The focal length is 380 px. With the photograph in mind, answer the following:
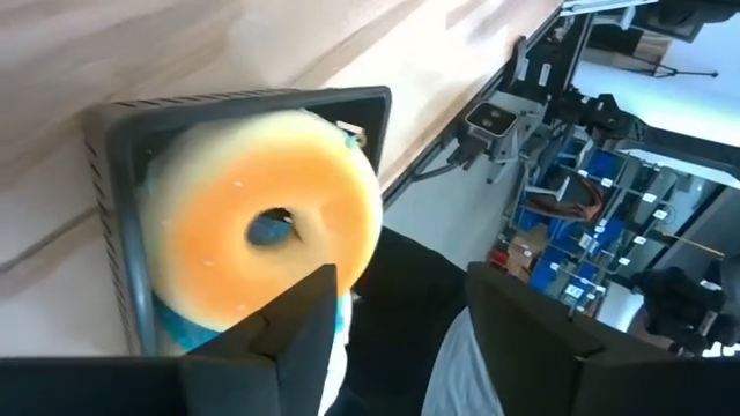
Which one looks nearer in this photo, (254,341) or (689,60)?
(254,341)

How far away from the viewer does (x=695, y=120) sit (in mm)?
3881

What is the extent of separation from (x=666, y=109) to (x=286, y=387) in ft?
17.03

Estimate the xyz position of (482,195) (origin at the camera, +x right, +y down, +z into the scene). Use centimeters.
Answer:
(130.3, -19.1, 442.0)

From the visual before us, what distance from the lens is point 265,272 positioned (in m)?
0.14

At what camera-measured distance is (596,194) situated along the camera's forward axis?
3686 mm

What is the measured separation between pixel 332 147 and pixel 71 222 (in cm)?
9.7

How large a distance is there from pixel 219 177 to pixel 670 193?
222.54 inches

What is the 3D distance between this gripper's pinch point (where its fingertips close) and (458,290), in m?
0.66

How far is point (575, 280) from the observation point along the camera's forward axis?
4.87 metres

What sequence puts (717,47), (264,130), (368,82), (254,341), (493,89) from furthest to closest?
(717,47)
(493,89)
(368,82)
(264,130)
(254,341)

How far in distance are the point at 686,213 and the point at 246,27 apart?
5.62 m

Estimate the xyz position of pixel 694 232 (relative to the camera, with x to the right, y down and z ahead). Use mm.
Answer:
(3744, 242, 4303)

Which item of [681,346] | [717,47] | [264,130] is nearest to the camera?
[264,130]

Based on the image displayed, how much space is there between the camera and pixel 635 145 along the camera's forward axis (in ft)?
2.34

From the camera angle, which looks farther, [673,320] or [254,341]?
[673,320]

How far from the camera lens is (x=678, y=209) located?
438.4 centimetres

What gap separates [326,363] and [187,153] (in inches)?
2.77

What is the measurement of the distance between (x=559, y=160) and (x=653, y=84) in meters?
1.25

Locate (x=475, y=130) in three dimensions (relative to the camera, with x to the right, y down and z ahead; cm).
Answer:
(10.3, -8.2, 37.2)

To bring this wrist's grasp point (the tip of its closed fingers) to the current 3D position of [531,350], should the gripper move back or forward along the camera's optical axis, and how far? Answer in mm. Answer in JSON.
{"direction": "back", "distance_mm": 38}

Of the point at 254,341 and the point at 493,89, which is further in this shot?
the point at 493,89

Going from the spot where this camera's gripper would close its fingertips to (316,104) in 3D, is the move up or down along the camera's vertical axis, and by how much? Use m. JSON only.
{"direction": "up", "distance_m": 0.057}

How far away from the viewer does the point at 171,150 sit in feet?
0.35

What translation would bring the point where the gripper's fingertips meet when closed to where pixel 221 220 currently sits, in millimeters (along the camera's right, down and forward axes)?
(-57, -17, 7)

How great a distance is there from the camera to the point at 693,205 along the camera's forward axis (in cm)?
433.1

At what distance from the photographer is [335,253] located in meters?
0.15
